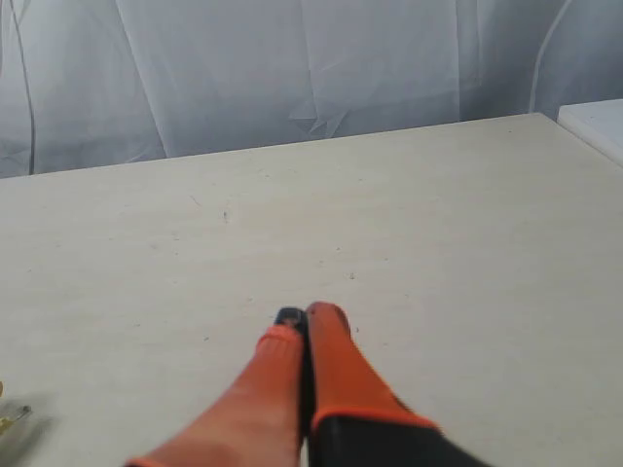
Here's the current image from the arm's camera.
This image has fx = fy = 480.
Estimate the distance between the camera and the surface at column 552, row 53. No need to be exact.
roughly 28 inches
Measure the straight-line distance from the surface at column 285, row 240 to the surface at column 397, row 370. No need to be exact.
roughly 7 inches
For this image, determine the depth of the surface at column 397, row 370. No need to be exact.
roughly 13 inches
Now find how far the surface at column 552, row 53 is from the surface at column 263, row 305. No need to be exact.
roughly 23 inches
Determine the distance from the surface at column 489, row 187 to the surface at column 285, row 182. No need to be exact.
roughly 9 inches
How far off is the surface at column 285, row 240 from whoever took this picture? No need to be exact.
roughly 19 inches
